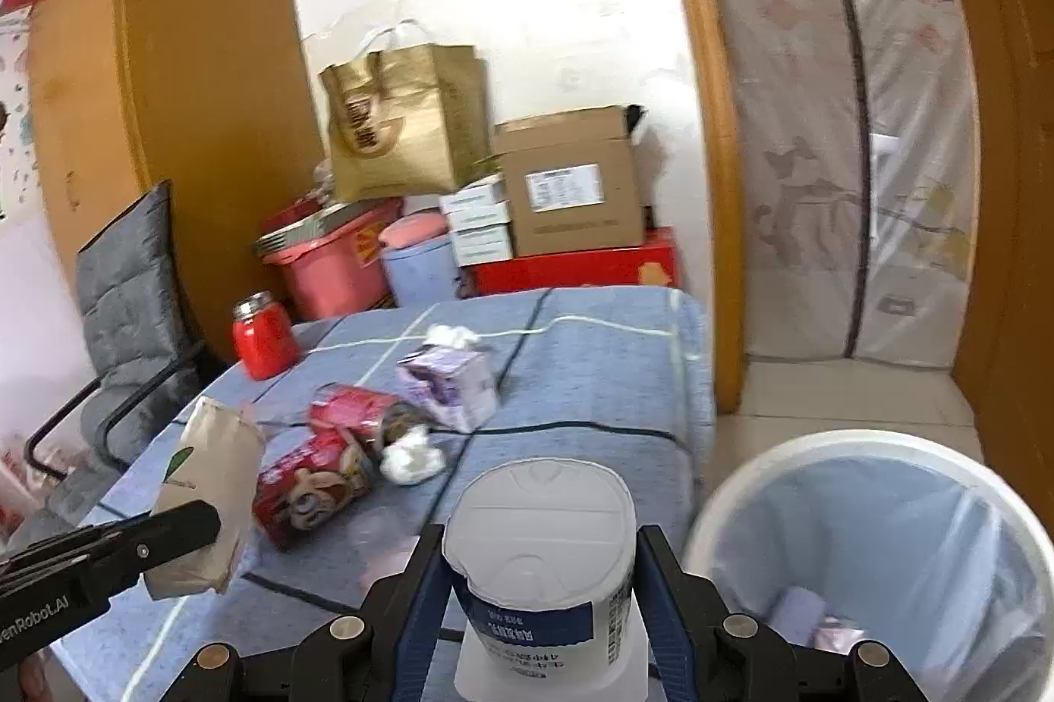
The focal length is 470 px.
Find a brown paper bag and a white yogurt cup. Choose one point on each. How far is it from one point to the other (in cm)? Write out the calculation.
Brown paper bag: pixel (409, 112), depth ≈ 69.4 cm
White yogurt cup: pixel (539, 540), depth ≈ 10.6 cm
Gap across the image ≈ 63.7 cm
Depth gap = 69.4 - 10.6 = 58.8 cm
Straight-line distance = √(gap across the image² + depth gap²) = √(63.7² + 58.8²) = 86.7 cm
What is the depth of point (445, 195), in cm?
82.2
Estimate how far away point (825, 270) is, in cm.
107.7
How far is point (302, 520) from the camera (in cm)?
26.6
